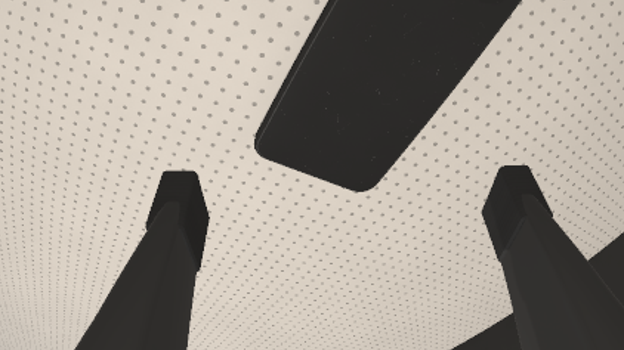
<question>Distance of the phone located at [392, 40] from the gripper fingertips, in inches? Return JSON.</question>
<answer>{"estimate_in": 3.7}</answer>
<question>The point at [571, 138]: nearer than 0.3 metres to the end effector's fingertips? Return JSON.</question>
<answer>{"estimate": true}</answer>
